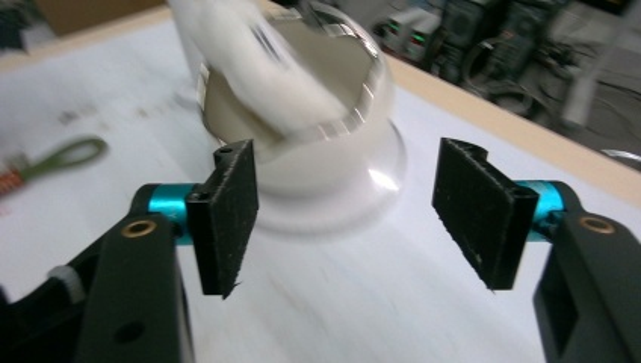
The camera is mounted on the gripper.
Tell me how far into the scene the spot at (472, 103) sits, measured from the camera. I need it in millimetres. approx. 347 millimetres
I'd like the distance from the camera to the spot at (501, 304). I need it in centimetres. approx. 20.9 centimetres
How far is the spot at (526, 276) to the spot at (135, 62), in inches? approx. 18.0 inches
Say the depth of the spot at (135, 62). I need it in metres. approx. 0.400 metres
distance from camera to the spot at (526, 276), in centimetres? approx. 22.1 centimetres
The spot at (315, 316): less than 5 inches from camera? no
